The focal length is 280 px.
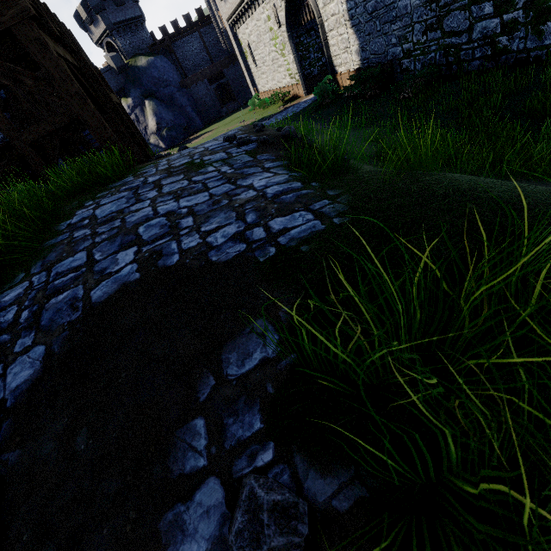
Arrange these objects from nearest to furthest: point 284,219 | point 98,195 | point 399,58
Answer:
1. point 284,219
2. point 98,195
3. point 399,58

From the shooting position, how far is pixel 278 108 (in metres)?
25.5

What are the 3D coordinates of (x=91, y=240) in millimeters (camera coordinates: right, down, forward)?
(-1887, -358, 2828)

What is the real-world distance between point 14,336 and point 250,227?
2.05m

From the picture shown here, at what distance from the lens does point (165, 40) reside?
3809 cm

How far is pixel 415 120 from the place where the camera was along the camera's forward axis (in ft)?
32.7

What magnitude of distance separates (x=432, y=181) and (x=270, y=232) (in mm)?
1455

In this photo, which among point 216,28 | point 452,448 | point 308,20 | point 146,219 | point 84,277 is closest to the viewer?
point 452,448

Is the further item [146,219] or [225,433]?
[146,219]

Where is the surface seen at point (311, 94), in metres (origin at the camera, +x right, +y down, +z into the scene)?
(3.14, -15.95, 24.25)

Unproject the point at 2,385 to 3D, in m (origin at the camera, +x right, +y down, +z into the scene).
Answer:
(-1.89, 0.76, 1.90)

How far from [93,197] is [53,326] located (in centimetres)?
255

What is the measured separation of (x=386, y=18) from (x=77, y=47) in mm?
14383

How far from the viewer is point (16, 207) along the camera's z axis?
3527 mm

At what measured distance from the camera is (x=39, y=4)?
6430mm

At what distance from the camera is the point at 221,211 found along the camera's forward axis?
8.59ft

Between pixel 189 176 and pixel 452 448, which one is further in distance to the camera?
pixel 189 176

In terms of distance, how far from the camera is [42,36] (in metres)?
4.80

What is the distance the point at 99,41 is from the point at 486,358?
2131 inches

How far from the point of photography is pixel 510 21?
9.97 m

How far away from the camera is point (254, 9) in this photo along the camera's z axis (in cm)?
2436

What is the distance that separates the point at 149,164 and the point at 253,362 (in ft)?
16.2

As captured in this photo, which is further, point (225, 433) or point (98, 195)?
point (98, 195)
